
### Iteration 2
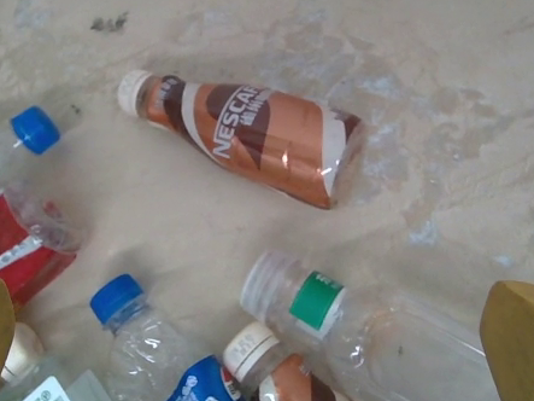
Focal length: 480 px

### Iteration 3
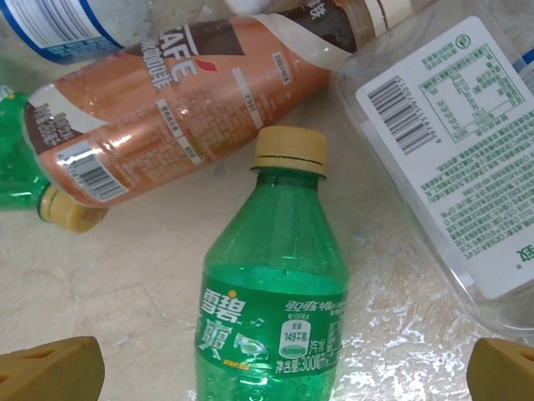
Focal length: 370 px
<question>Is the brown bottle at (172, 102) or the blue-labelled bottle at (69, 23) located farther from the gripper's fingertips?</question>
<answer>the blue-labelled bottle</answer>
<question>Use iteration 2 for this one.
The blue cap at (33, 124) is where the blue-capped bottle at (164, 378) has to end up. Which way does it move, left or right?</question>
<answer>left</answer>
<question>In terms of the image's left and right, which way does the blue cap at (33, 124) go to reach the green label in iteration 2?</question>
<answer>right</answer>
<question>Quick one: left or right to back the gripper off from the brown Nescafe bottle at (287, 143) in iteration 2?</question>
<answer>left</answer>
